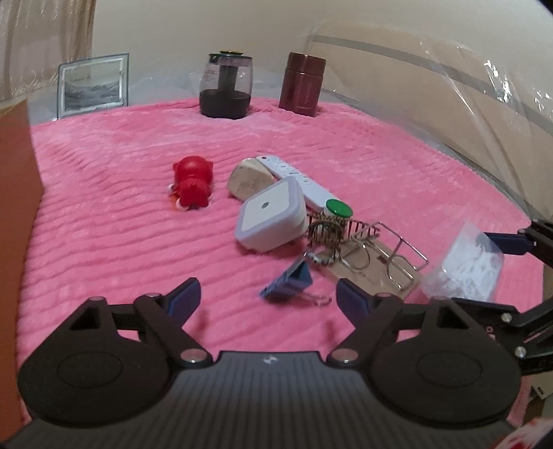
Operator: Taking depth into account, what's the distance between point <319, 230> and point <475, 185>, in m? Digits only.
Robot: 0.586
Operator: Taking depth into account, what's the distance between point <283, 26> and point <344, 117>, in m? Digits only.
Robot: 0.929
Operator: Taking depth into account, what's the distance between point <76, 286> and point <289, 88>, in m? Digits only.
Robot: 0.678
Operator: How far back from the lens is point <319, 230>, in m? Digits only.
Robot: 0.241
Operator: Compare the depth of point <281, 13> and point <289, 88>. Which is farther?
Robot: point <281, 13>
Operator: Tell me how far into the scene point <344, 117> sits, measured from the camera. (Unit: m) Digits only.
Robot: 0.737
